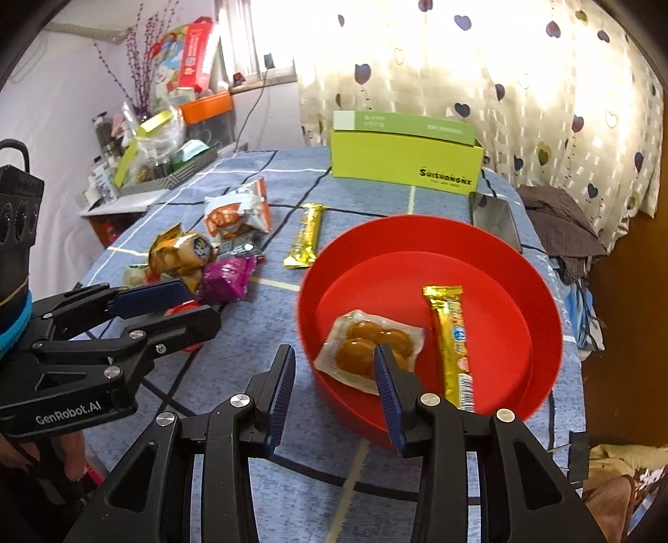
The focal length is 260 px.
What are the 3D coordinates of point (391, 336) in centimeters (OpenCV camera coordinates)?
(4.4, 3.9, 18.7)

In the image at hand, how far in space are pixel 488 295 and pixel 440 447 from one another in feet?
0.727

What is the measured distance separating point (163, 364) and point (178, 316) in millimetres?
149

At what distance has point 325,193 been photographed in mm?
409

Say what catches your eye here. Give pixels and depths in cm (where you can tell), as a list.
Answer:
- dark phone (497, 222): 32.2 cm
- red bowl (501, 313): 21.4 cm
- golden bar (453, 343): 17.3 cm
- brown cloth (560, 226)
- lime-green box (405, 163): 39.6 cm
- cluttered shelf (167, 167): 58.1 cm

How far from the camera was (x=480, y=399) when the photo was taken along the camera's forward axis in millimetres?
162

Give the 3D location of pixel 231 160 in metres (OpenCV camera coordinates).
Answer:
(-0.271, -0.330, 0.590)

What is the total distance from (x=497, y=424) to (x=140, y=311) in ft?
0.644

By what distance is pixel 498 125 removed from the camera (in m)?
0.520

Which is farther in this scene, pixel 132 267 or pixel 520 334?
pixel 132 267

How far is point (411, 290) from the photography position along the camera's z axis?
246mm

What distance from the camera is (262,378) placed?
92mm

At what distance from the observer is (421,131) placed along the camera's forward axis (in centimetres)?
34.6

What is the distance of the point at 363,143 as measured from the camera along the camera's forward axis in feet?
1.293

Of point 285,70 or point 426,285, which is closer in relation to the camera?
point 426,285

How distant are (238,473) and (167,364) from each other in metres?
0.213

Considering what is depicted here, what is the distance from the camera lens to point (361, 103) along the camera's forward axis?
591 mm

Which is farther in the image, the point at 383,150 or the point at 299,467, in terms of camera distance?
the point at 383,150
